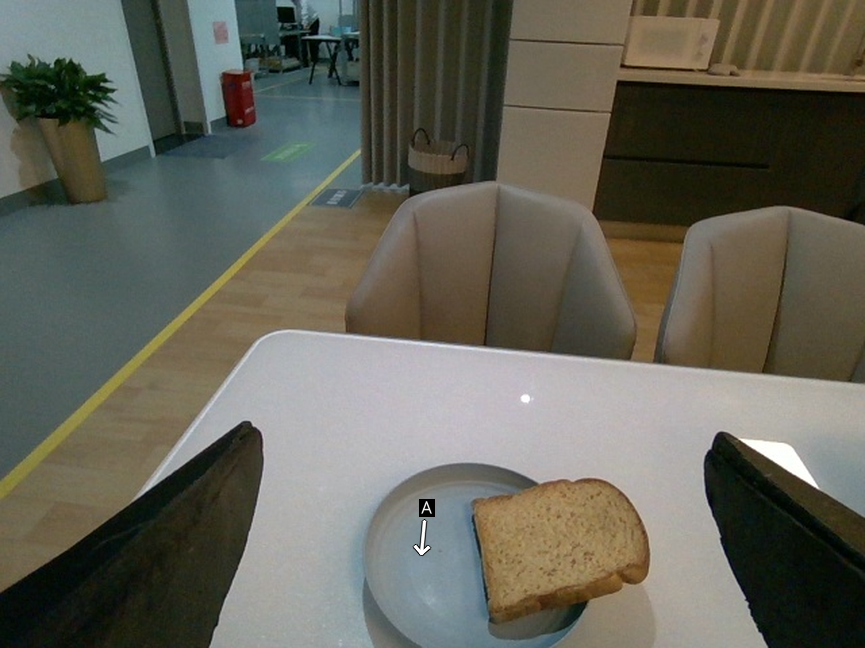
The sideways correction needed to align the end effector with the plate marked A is 1.8 cm to the left.
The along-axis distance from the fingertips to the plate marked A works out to 23.8 cm.
